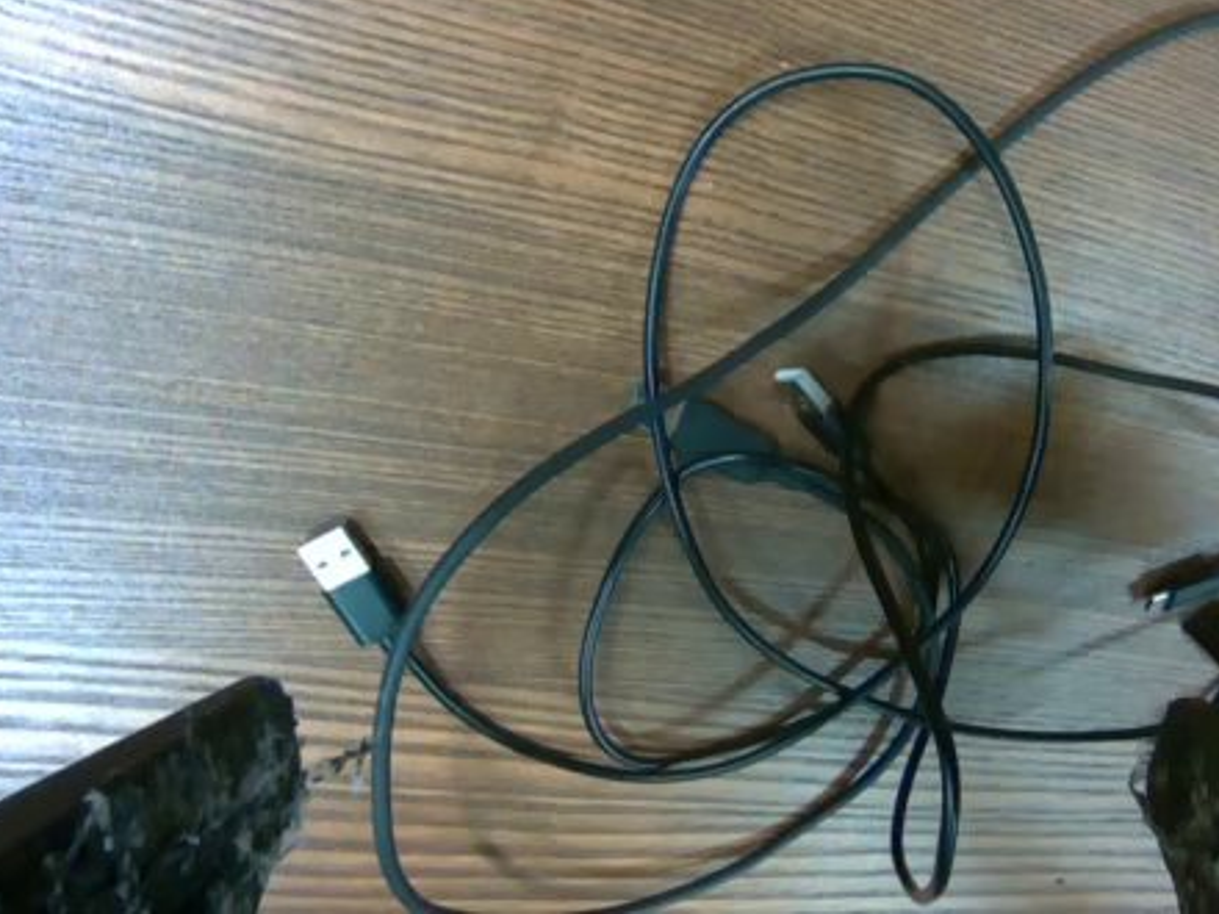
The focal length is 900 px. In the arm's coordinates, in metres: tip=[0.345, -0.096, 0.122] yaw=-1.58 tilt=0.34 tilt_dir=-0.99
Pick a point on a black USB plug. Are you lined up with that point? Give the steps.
Black USB plug: pixel (336, 555)
Going straight down, the gripper lands at: (577, 412)
Error right in the picture ~ -0.058 m
Error up in the picture ~ -0.031 m
Picture right, in the arm's axes = (cos(yaw), sin(yaw)) = (cos(-1.58), sin(-1.58)) = (-0.009, -1.000)
Picture up, in the arm's axes = (-sin(yaw), cos(yaw)) = (1.000, -0.009)
Move = error right * picture right + error up * picture up = -0.058 * (-0.009, -1.000) + (-0.031) * (1.000, -0.009) = (-0.030, 0.058) m
New position = tip + move = (0.345, -0.096) + (-0.030, 0.058) = (0.315, -0.038) m
Length of the move = sqrt((-0.030)**2 + 0.058**2) = 0.065 m
Lined up (within 0.02 m)? 0.065 >= 0.02, so no
